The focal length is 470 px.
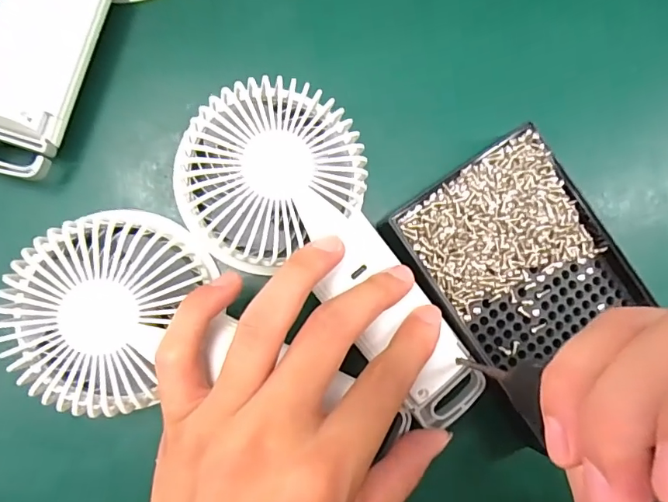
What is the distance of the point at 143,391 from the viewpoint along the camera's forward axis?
18.7 centimetres

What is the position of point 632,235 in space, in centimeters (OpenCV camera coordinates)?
(16.4, -0.9, 25.7)

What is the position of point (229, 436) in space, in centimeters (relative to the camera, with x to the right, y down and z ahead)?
(-3.6, 6.3, 16.1)

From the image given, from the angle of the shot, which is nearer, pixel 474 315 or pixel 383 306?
pixel 383 306

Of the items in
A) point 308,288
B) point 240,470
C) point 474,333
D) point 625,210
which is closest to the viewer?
point 240,470

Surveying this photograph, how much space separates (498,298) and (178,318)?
14.9cm

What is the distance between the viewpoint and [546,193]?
22.9 centimetres

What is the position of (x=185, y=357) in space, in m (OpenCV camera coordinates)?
(-0.055, 0.039, 0.173)

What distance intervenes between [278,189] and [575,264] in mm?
155

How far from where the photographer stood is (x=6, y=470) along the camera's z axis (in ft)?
0.703

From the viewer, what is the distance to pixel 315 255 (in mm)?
183

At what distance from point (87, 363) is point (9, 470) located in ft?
0.278

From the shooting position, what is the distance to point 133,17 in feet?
0.759

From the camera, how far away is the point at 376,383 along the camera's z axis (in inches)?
6.74

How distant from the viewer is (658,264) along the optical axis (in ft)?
0.848

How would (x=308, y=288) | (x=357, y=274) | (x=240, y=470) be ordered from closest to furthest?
(x=240, y=470) < (x=308, y=288) < (x=357, y=274)

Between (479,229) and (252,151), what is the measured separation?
111mm

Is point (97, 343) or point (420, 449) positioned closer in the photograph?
point (97, 343)

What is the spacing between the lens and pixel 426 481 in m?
0.238

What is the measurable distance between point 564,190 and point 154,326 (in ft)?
0.661

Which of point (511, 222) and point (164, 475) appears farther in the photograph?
point (511, 222)

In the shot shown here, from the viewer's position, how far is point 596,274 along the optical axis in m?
0.238

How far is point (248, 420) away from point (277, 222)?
3.42 inches
